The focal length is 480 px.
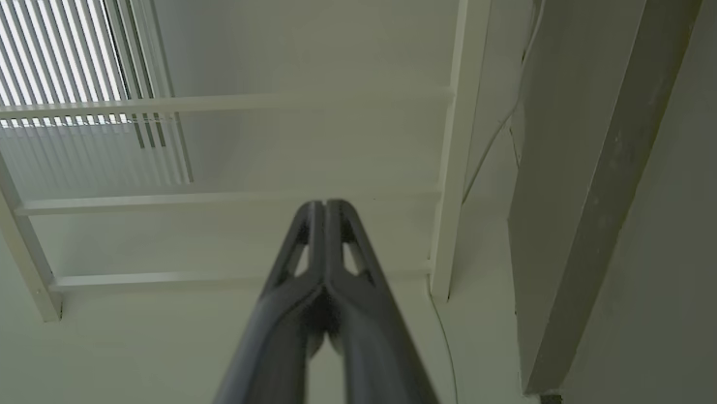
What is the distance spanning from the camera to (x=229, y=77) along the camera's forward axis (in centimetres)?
100.4

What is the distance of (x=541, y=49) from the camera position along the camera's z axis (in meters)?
0.89

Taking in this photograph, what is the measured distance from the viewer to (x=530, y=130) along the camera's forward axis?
954 mm

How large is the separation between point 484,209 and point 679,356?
1.567ft

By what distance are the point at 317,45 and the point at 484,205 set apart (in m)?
0.52

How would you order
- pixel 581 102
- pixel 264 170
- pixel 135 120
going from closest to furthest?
pixel 581 102 → pixel 135 120 → pixel 264 170

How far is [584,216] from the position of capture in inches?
31.34

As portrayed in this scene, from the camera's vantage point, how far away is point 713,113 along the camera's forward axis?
0.61m

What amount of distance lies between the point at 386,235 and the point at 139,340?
587 mm

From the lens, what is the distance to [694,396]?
68.5cm

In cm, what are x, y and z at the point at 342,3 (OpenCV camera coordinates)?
(-3.2, -40.4, 94.2)

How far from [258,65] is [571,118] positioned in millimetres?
615

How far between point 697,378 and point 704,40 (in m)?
0.45

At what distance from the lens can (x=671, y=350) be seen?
2.376 ft

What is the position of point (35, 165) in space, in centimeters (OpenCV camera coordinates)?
(-71.8, -8.0, 97.8)

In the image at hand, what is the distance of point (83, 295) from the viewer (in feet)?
3.31

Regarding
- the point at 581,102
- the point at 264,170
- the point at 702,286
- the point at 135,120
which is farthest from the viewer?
the point at 264,170

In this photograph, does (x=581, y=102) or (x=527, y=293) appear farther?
(x=527, y=293)

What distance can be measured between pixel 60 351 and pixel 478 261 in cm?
94.1

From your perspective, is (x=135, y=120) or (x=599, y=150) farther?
(x=135, y=120)

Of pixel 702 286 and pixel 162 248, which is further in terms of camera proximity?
pixel 162 248

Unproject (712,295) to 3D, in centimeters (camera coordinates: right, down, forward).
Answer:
(44.9, 11.7, 64.1)

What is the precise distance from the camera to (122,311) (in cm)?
100.9
